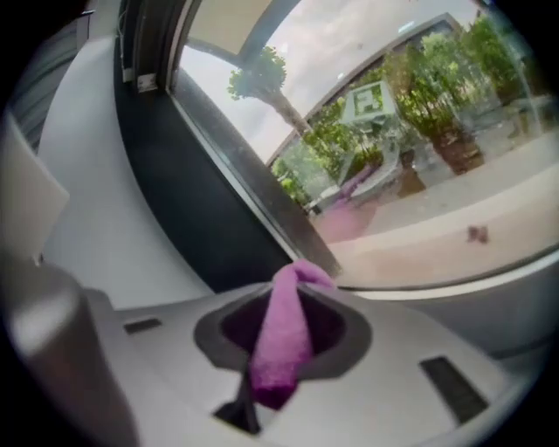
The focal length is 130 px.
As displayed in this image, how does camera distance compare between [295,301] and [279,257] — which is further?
[279,257]

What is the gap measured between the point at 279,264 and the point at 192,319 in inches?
7.48

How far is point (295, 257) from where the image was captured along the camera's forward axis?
0.768 feet

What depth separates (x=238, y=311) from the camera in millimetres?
67

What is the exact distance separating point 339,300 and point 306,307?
3.5cm

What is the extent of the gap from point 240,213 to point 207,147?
0.13 meters

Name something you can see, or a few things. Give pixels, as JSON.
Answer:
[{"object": "glass", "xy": [419, 132]}, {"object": "cloth", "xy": [284, 341]}]

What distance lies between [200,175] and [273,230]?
15.7 centimetres

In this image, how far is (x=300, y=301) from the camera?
98 mm

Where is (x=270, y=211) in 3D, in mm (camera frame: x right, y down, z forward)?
(-21, -17, 238)

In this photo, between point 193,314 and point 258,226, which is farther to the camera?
point 258,226

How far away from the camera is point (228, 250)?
21.4 centimetres

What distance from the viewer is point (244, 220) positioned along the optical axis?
0.21 m

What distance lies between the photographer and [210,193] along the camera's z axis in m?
0.20

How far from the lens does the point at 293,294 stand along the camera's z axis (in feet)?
0.33

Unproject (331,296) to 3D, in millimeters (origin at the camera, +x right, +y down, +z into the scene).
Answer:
(32, 49, 76)

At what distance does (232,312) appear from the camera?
0.06 m
